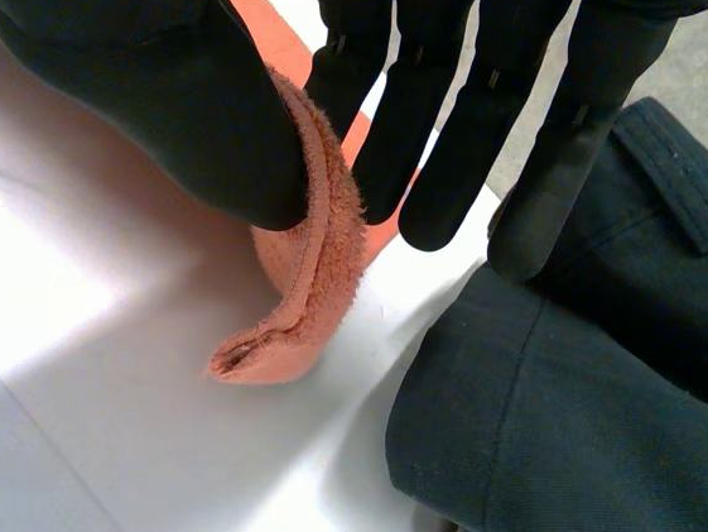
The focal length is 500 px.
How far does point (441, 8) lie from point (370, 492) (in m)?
0.176

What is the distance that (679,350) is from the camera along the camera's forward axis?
0.158m

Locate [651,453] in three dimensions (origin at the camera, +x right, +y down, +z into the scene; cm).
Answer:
(8.0, 5.0, 13.1)

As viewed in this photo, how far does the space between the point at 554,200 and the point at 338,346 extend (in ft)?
0.489

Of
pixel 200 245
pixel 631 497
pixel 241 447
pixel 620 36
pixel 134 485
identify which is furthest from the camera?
pixel 200 245

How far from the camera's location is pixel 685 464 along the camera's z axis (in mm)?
127

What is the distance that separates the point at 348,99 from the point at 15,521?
138mm

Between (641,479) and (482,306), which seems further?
(482,306)

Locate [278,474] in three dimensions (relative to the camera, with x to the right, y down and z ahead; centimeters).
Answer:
(-2.7, 7.6, 18.1)

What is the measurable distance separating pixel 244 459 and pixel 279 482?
1.6cm

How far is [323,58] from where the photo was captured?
13.1cm

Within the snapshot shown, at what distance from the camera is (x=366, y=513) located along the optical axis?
19.5 centimetres

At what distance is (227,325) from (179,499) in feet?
0.237

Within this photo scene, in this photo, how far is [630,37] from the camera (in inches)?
3.87

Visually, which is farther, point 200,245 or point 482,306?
point 200,245

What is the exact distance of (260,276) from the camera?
0.238m

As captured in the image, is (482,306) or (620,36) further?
(482,306)

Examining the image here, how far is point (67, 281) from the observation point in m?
0.175

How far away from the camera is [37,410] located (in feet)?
0.475

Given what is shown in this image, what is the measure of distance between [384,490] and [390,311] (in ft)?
0.356

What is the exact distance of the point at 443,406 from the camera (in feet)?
0.468

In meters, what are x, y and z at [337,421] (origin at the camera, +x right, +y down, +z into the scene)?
(-0.007, 0.067, 0.215)

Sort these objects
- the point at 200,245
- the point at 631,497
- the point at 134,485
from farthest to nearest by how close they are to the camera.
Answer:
the point at 200,245
the point at 134,485
the point at 631,497
